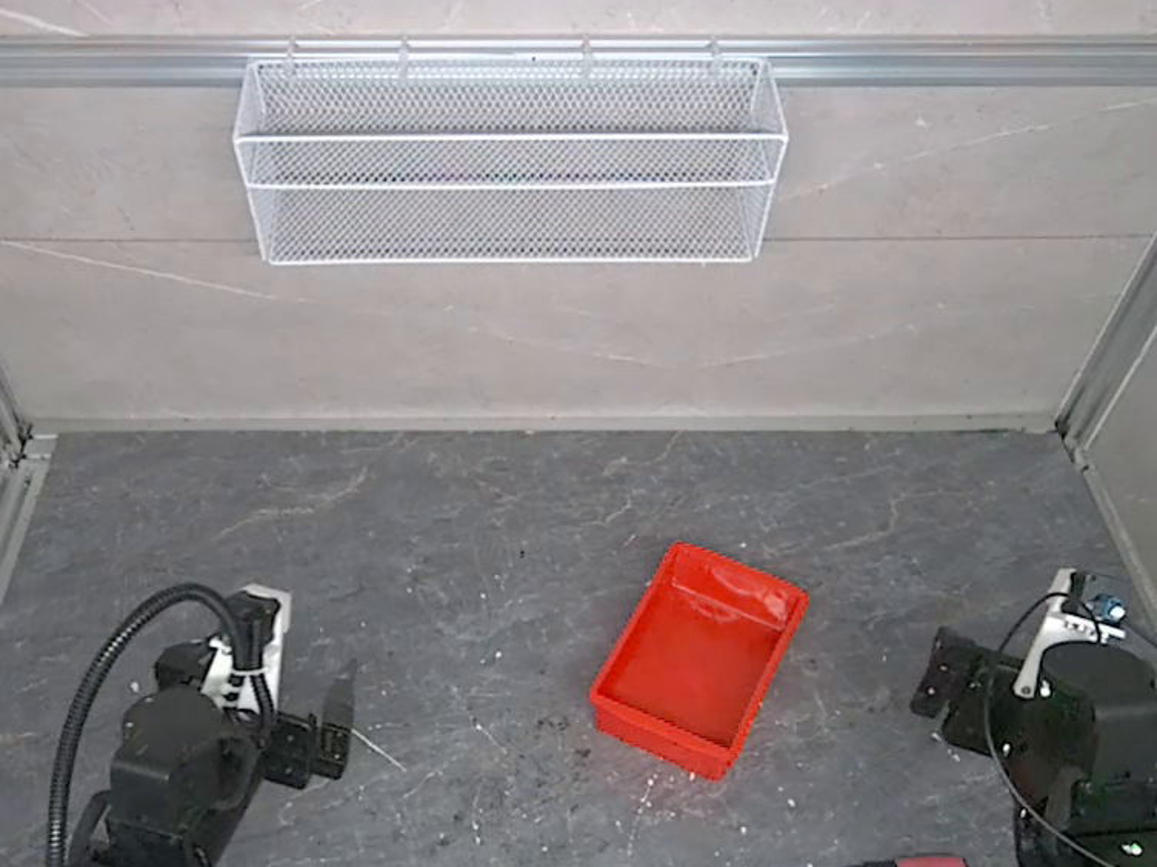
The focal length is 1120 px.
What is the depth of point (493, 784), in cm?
96.5
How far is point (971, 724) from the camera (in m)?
0.769
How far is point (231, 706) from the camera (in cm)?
72.1
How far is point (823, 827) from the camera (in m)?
0.940
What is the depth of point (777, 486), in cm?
118.8
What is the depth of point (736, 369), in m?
1.218
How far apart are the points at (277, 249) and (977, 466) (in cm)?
76.7
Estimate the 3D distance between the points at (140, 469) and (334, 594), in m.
0.278
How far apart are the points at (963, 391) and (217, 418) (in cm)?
83.8
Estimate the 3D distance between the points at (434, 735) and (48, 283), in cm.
59.3
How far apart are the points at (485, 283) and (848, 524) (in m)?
0.446
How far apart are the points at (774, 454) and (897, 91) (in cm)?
38.7
